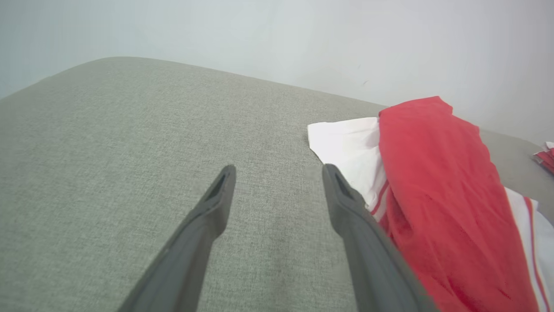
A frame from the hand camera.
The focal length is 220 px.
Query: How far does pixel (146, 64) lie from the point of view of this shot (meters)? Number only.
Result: 0.373
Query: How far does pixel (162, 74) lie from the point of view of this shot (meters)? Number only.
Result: 0.350
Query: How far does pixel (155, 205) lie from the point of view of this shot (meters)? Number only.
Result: 0.170
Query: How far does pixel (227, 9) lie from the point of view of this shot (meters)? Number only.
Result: 0.495
